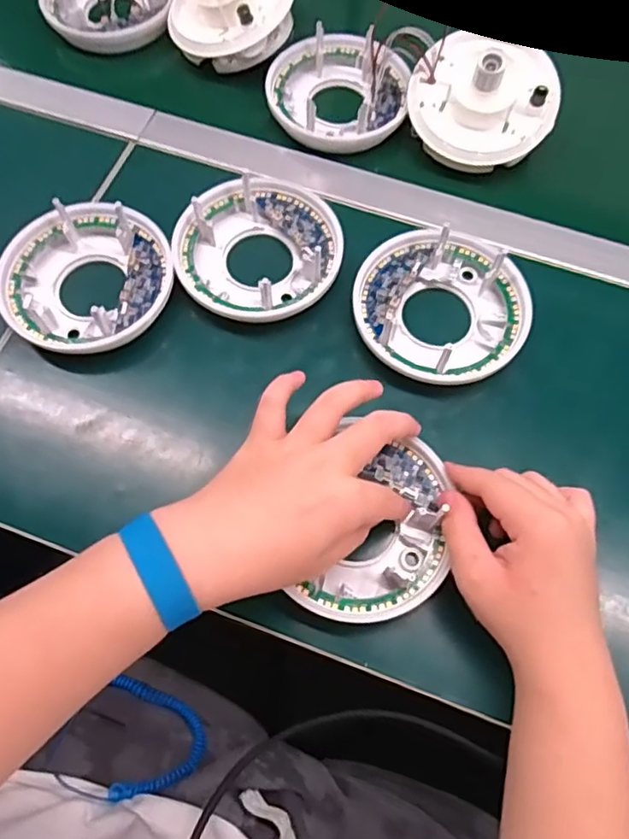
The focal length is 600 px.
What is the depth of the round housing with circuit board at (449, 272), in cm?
46.3
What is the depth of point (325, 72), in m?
0.532
